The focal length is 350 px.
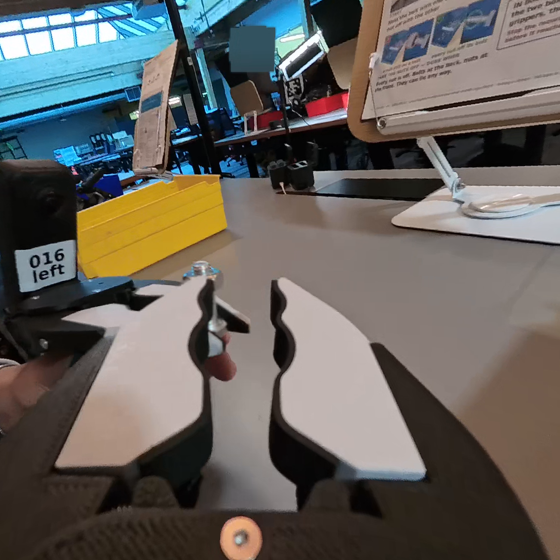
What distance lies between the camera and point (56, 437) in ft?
0.20

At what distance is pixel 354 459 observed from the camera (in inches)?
2.59

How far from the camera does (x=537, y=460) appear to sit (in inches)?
7.76

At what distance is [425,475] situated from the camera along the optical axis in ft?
0.21

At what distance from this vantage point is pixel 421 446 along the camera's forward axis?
7.1 cm

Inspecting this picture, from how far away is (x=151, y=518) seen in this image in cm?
4.9

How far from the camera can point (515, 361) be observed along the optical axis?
0.26 metres

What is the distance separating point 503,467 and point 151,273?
1.722 feet

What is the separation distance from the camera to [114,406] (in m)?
0.07

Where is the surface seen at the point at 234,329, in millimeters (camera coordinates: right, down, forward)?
(-26, 27, 180)

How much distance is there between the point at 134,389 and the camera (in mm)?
75

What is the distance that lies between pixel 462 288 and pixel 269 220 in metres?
0.41

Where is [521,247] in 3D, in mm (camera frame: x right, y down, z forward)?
(250, -31, 401)

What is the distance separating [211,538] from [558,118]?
0.43 meters

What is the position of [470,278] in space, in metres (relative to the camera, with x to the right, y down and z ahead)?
(0.185, 0.000, 0.370)
